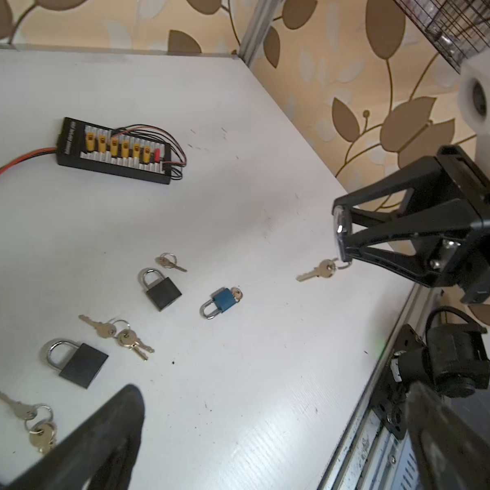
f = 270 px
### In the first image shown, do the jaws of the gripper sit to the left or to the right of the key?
Right

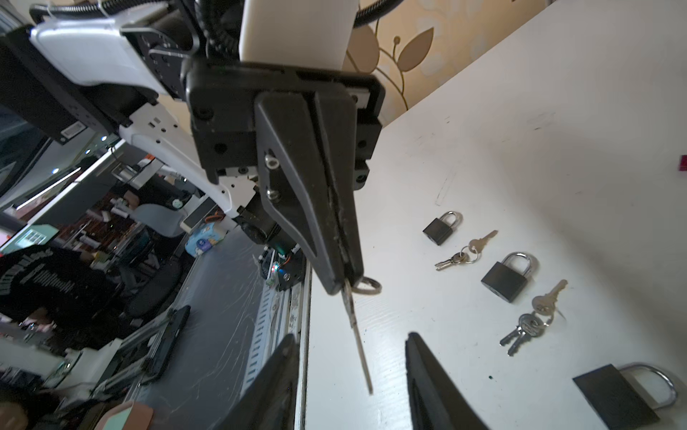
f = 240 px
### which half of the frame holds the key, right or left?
Right

